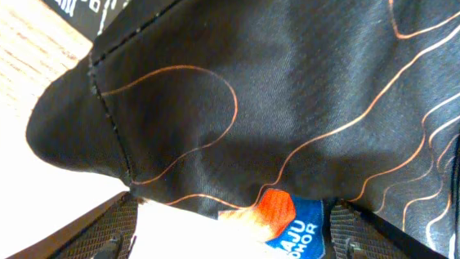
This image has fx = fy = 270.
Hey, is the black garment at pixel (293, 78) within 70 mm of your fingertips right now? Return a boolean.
true
